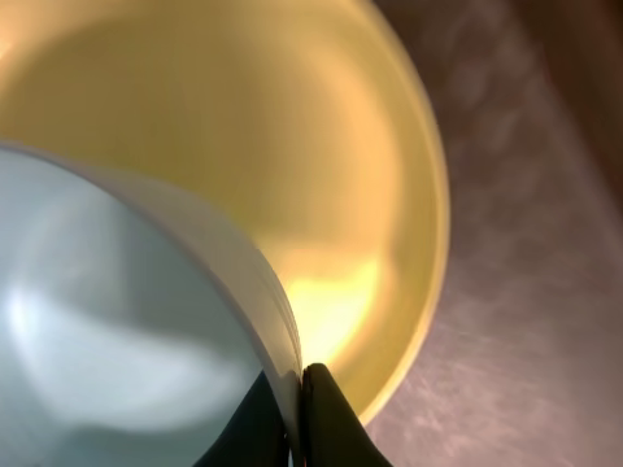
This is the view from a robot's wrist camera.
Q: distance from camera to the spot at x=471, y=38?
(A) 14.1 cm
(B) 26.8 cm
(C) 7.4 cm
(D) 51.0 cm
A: A
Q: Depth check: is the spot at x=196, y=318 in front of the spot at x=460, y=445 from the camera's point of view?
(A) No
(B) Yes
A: B
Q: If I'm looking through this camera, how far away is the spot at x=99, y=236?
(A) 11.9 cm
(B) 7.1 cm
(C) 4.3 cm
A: A
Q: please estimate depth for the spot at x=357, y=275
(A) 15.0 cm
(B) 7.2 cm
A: A
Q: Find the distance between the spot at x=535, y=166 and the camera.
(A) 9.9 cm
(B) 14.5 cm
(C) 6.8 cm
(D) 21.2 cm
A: B
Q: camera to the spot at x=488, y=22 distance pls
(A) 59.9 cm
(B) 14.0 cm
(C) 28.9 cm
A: B
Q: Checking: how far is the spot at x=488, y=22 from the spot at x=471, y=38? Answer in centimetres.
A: 0.7 cm
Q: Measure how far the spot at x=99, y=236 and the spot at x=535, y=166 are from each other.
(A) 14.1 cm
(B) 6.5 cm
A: A
